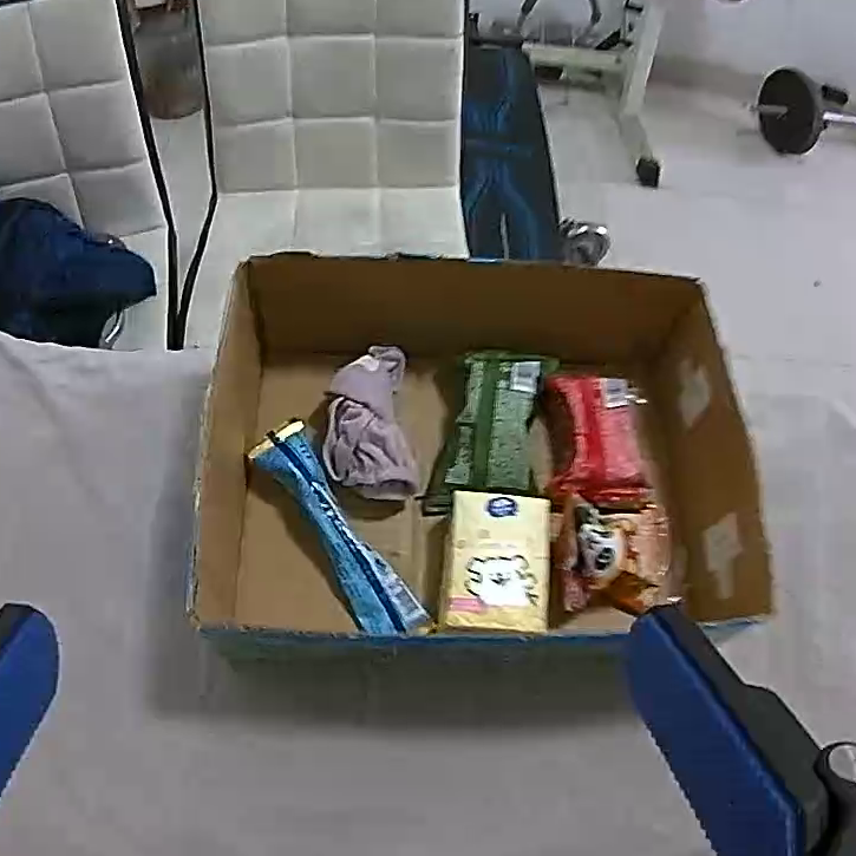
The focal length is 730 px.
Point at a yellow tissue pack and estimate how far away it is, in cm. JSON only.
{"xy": [492, 561], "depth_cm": 45.9}
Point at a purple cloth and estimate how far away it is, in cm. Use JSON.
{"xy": [371, 425], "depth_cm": 51.1}
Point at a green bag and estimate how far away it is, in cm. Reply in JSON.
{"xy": [492, 419], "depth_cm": 52.0}
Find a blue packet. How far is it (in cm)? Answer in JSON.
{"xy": [339, 531], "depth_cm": 49.4}
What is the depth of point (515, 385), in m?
0.532
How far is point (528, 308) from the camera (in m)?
0.556
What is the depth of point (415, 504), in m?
0.538
